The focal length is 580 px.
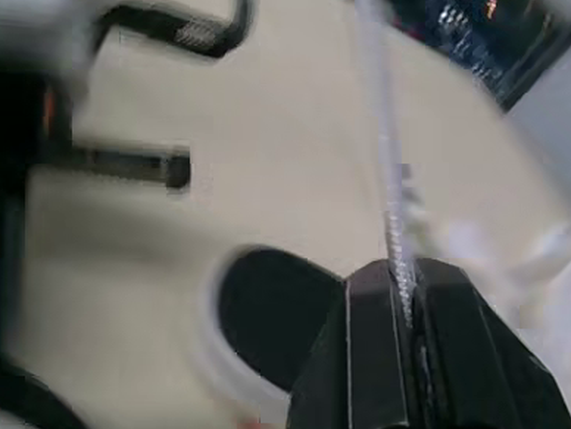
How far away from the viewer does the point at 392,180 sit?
0.085 metres

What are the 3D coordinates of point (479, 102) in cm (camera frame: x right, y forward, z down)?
(30.0, 86.8, -17.3)

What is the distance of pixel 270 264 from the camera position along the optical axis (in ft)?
0.849

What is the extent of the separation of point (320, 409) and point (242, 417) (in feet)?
0.552

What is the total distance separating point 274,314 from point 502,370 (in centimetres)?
18.1

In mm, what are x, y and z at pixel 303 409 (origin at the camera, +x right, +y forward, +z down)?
(2, 66, 23)

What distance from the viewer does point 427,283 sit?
0.077 meters

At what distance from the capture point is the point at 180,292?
0.800ft

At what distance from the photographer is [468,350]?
2.59 inches

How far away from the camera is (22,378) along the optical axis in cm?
16.7

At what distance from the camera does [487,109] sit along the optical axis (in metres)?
0.885

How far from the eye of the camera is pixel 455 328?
6.9 centimetres

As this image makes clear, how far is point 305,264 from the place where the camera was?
0.893ft

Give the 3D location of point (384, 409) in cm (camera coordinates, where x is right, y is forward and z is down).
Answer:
(1.1, 6.1, 2.1)
